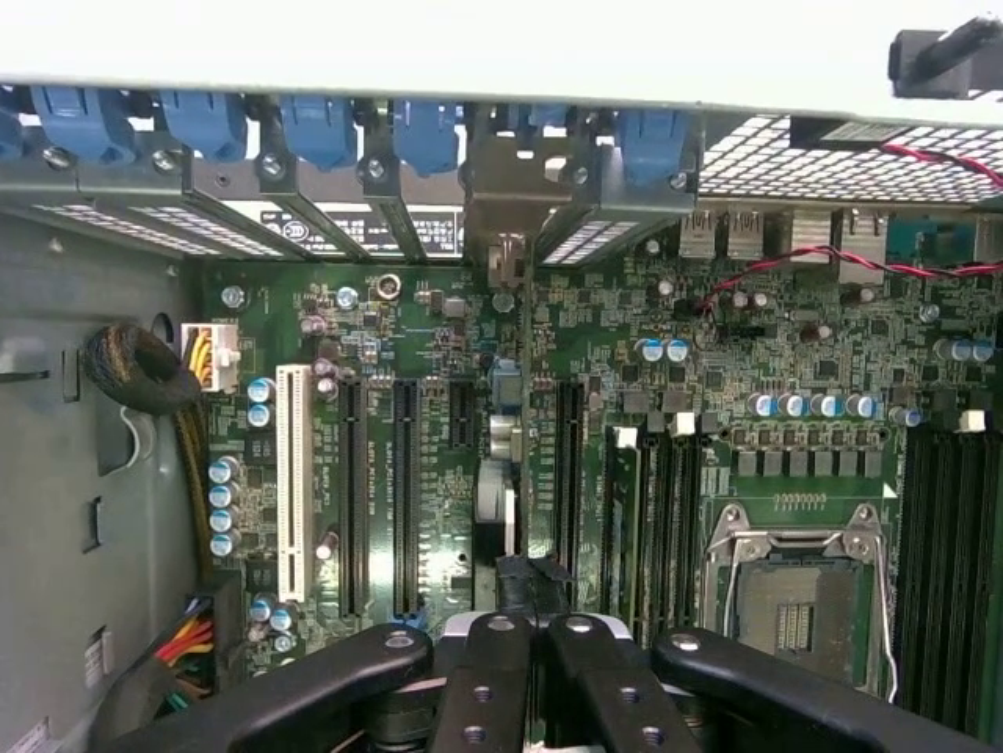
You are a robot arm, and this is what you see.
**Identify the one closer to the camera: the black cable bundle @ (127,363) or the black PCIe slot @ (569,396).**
black cable bundle

